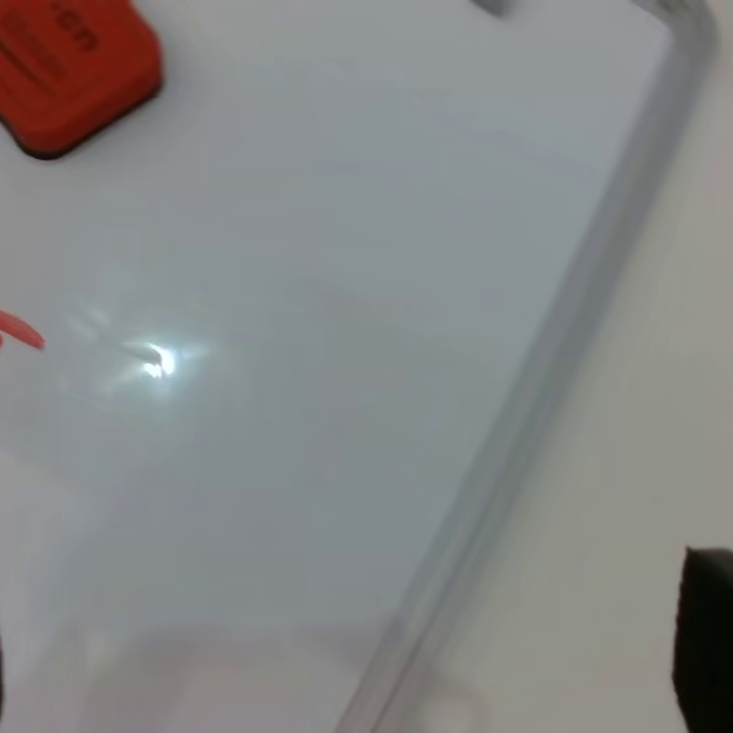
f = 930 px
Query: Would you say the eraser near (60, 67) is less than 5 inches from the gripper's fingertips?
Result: Nope.
